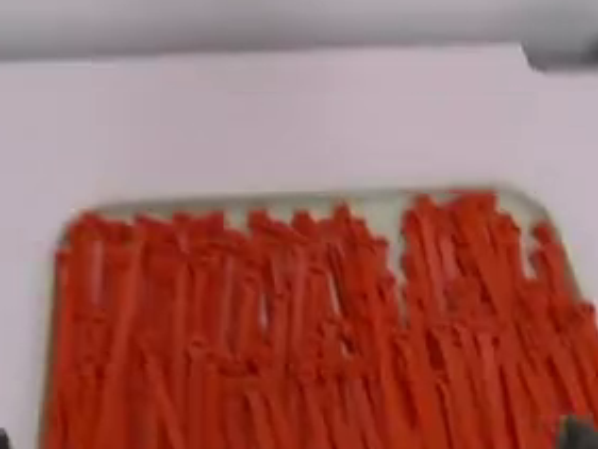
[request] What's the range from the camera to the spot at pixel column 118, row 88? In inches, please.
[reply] 19.7
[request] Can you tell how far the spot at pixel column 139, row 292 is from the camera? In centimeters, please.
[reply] 40.2
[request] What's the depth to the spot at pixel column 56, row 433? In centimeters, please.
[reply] 35.9
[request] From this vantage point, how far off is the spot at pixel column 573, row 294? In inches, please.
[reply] 16.5
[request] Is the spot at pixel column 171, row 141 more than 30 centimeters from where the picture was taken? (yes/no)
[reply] yes
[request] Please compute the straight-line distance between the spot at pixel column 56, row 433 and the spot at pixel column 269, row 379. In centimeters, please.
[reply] 9.5
